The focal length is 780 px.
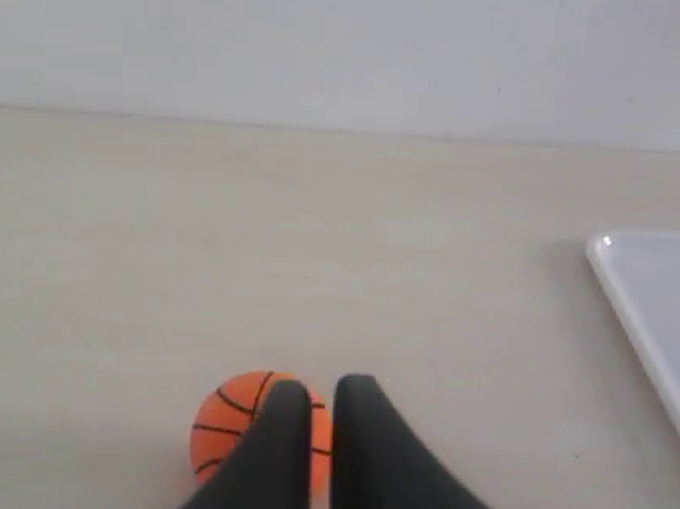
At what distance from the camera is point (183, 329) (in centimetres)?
43.9

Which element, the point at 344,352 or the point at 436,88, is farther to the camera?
the point at 436,88

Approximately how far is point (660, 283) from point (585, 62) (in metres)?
0.236

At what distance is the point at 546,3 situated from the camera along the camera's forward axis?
63.2 centimetres

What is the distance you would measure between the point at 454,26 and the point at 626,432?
14.62 inches

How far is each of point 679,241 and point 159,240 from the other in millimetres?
357

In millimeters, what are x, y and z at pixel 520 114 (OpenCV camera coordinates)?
(158, -122, 688)

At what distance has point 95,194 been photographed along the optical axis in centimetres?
56.3

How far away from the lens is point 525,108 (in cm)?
68.5

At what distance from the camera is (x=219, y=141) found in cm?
65.9

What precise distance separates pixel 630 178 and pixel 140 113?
1.387 feet

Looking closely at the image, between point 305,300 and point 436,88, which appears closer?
point 305,300

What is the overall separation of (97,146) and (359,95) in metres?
0.224

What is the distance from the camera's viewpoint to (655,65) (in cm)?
66.6

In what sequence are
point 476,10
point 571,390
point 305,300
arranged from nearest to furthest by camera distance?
point 571,390
point 305,300
point 476,10

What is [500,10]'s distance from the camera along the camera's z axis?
0.635 meters

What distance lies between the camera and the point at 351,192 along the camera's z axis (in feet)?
1.957

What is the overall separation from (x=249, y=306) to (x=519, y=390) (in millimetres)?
160

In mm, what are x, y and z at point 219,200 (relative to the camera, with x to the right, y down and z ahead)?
(-88, -39, 568)

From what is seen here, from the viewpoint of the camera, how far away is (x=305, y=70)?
664 mm

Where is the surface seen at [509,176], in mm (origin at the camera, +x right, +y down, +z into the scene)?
(138, -63, 641)

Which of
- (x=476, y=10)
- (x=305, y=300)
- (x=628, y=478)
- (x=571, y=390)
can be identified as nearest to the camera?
(x=628, y=478)

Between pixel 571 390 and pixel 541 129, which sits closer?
pixel 571 390
